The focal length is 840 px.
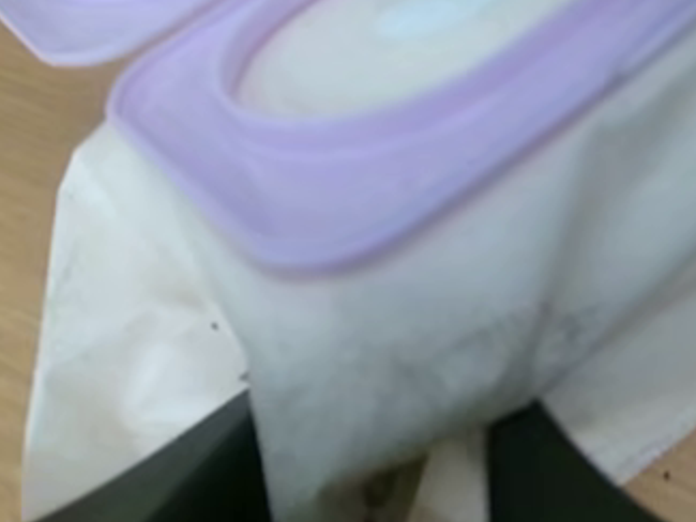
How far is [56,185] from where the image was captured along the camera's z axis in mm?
237

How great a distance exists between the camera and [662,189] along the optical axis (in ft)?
0.33

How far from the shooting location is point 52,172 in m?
0.24

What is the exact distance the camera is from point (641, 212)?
0.334ft

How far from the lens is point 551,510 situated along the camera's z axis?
0.253 feet

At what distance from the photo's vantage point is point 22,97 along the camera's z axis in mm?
254

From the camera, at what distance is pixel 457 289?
93 millimetres

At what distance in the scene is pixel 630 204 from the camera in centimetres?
10.1

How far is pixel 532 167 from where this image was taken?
95mm
